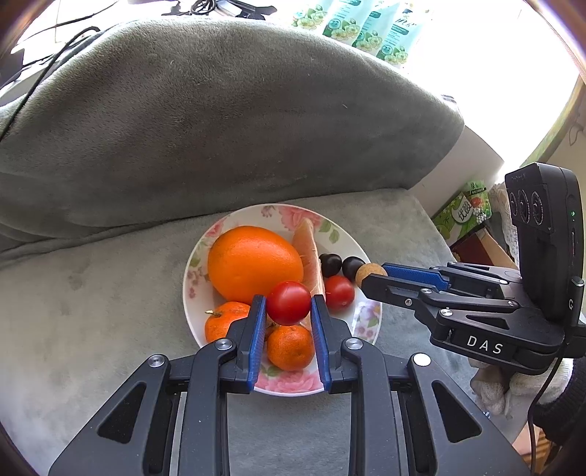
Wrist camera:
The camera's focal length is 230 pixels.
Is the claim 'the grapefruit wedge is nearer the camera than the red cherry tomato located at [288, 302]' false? Yes
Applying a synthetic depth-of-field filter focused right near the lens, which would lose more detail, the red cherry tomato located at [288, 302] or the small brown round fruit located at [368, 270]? The small brown round fruit
